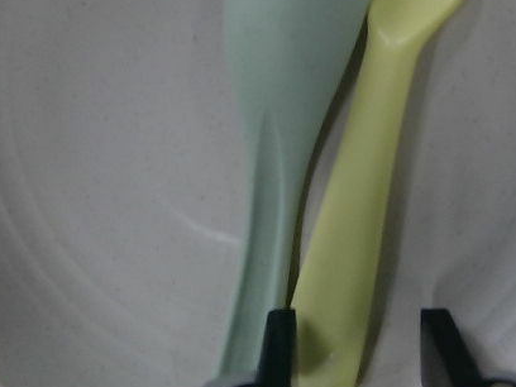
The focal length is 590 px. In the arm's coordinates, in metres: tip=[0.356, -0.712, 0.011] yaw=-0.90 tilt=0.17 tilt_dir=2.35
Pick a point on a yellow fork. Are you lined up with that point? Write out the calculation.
Yellow fork: pixel (395, 122)
Going straight down, the gripper lands at: (358, 346)
Error right in the picture ≈ 0.011 m
Error up in the picture ≈ 0.062 m
Picture right, in the arm's axes = (cos(yaw), sin(yaw)) = (cos(-0.90), sin(-0.90)) = (0.622, -0.783)
Picture up, in the arm's axes = (-sin(yaw), cos(yaw)) = (0.783, 0.622)
Move = error right × picture right + error up × picture up = 0.011 × (0.622, -0.783) + 0.062 × (0.783, 0.622) = (0.055, 0.030) m
Target = tip + move = (0.356, -0.712) + (0.055, 0.030) = (0.411, -0.682) m
Distance to move = √(0.055² + 0.030²) = 0.063 m
Lined up (within 0.02 m)? 0.063 ≥ 0.02, so no
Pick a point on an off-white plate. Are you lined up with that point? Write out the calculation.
Off-white plate: pixel (71, 146)
Going straight down, the gripper lands at: (358, 346)
Error right in the picture ≈ -0.080 m
Error up in the picture ≈ 0.056 m
Picture right, in the arm's axes = (cos(yaw), sin(yaw)) = (cos(-0.90), sin(-0.90)) = (0.622, -0.783)
Picture up, in the arm's axes = (-sin(yaw), cos(yaw)) = (0.783, 0.622)
Move = error right × picture right + error up × picture up = -0.080 × (0.622, -0.783) + 0.056 × (0.783, 0.622) = (-0.006, 0.097) m
Target = tip + move = (0.356, -0.712) + (-0.006, 0.097) = (0.350, -0.615) m
Distance to move = √((-0.006)² + 0.097²) = 0.097 m
Lined up (within 0.02 m)? 0.097 ≥ 0.02, so no
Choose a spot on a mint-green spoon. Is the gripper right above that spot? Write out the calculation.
Mint-green spoon: pixel (287, 19)
Going straight down, the gripper lands at: (358, 346)
Error right in the picture ≈ -0.013 m
Error up in the picture ≈ 0.087 m
Picture right, in the arm's axes = (cos(yaw), sin(yaw)) = (cos(-0.90), sin(-0.90)) = (0.622, -0.783)
Picture up, in the arm's axes = (-sin(yaw), cos(yaw)) = (0.783, 0.622)
Move = error right × picture right + error up × picture up = -0.013 × (0.622, -0.783) + 0.087 × (0.783, 0.622) = (0.060, 0.064) m
Target = tip + move = (0.356, -0.712) + (0.060, 0.064) = (0.416, -0.648) m
Distance to move = √(0.060² + 0.064²) = 0.088 m
Lined up (within 0.02 m)? 0.088 ≥ 0.02, so no
